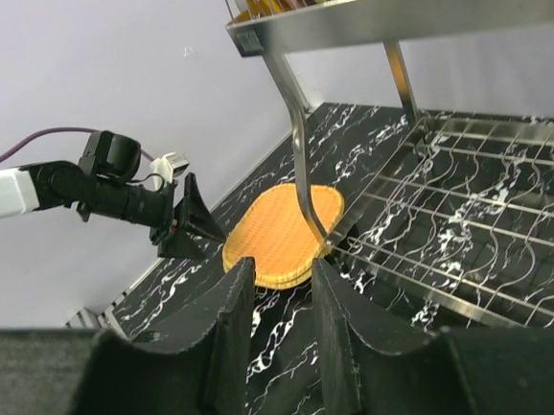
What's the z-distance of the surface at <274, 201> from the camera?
Approx. 0.713 m.
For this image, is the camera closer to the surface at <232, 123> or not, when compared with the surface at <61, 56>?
No.
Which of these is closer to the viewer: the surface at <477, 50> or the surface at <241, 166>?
The surface at <477, 50>.
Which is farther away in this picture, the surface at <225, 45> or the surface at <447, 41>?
The surface at <225, 45>.
